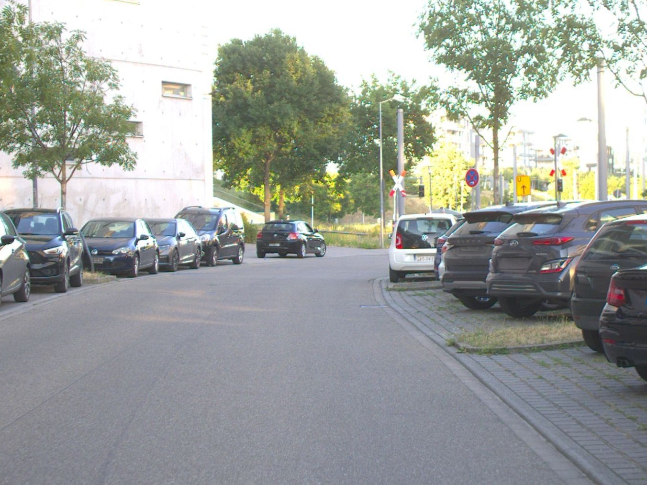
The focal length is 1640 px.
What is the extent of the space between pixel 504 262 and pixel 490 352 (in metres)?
5.24

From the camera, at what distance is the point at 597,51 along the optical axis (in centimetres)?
1892

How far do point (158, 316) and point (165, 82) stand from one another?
34.7 m

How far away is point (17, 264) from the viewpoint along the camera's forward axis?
25.4m

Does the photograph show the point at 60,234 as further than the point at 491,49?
No

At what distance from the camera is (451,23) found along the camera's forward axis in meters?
34.3

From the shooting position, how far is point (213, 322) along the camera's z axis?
74.8 ft

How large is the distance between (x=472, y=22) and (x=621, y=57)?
573 inches

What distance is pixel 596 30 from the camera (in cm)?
1911

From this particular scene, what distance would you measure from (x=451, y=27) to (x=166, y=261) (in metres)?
11.8

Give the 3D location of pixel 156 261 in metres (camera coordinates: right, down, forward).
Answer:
(-4.16, 0.48, 40.82)

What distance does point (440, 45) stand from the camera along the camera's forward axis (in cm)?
3466

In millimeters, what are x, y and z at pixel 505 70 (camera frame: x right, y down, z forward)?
(3728, -3521, 33709)

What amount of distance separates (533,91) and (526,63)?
51.5 inches

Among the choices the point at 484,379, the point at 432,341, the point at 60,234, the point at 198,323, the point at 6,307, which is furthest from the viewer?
the point at 60,234

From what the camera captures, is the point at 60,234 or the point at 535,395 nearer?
the point at 535,395

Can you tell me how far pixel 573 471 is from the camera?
9794 millimetres

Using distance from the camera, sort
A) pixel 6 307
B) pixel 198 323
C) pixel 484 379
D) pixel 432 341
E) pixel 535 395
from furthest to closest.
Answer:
1. pixel 6 307
2. pixel 198 323
3. pixel 432 341
4. pixel 484 379
5. pixel 535 395

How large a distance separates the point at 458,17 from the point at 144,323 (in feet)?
48.4

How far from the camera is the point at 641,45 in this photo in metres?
18.9

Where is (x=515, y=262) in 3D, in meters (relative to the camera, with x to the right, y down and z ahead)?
(2.57, 0.27, 21.95)

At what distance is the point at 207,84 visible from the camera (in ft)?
198
